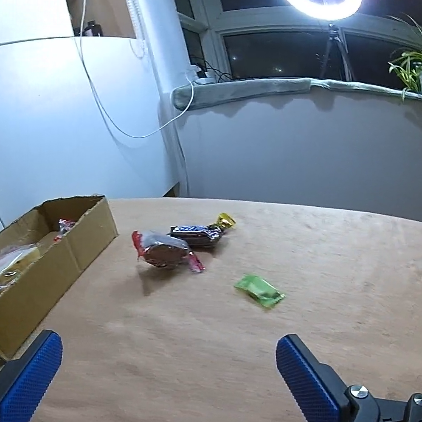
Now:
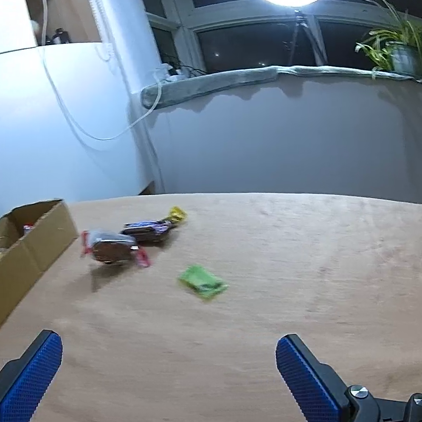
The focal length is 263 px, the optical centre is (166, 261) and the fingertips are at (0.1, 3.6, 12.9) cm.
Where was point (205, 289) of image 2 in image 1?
[264, 298]
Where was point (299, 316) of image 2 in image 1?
[349, 328]
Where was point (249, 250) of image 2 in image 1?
[300, 262]
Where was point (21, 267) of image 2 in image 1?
[61, 264]
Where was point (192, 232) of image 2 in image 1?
[241, 240]
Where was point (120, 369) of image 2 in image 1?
[187, 378]
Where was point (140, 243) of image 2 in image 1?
[192, 247]
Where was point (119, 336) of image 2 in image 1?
[183, 343]
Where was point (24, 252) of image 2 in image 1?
[66, 249]
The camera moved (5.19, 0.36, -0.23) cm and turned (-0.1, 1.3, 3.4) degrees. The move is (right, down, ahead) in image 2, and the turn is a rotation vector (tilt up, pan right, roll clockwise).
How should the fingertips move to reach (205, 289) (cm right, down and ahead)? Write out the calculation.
Match in image 1: (264, 298)
Lens distortion: too large to triangulate
Depth ≈ 23.3 cm
Right of the camera = (x - centre x) * depth / focal length = (205 - 166) * 23.3 / 263 = 3.5 cm
Down from the camera = (y - centre y) * depth / focal length = (289 - 261) * 23.3 / 263 = 2.5 cm
Offset = (right, down, depth) - fingertips = (3.5, 2.5, 23.3) - (0.1, 3.6, 12.9) = (3.4, -1.1, 10.4) cm
Would closing now pinch that exact spot? no
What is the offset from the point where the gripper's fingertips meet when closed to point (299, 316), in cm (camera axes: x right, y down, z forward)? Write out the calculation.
Match in image 1: (349, 328)
Lens distortion: too large to triangulate
Depth ≈ 18.3 cm
Right of the camera ≈ 10.4 cm
Down from the camera ≈ 4.3 cm
Offset = (right, down, depth) - fingertips = (10.4, 4.3, 18.3) - (0.1, 3.6, 12.9) = (10.3, 0.7, 5.4) cm
Would closing now pinch that exact spot? no
